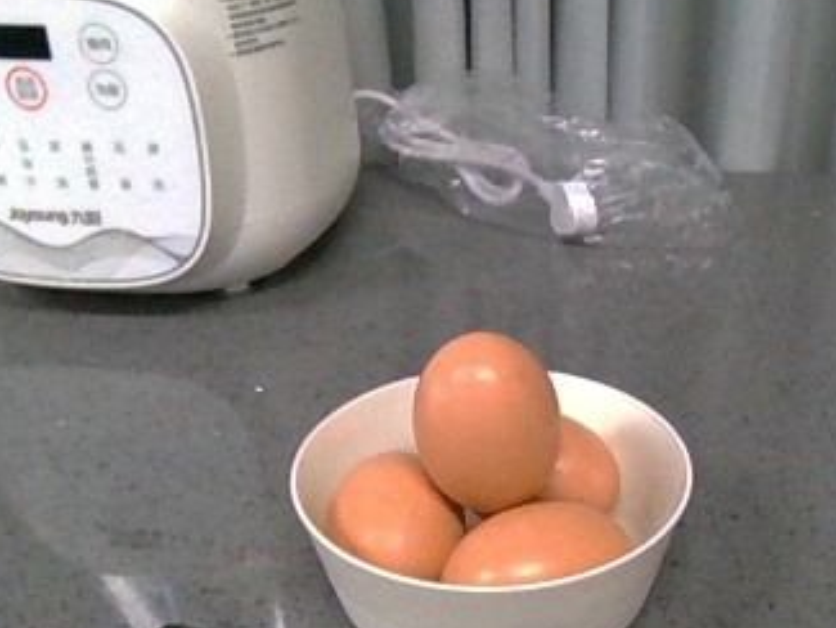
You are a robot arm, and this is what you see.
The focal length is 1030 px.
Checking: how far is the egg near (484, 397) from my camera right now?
28.2 centimeters.

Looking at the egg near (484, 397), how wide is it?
4.1 centimeters.

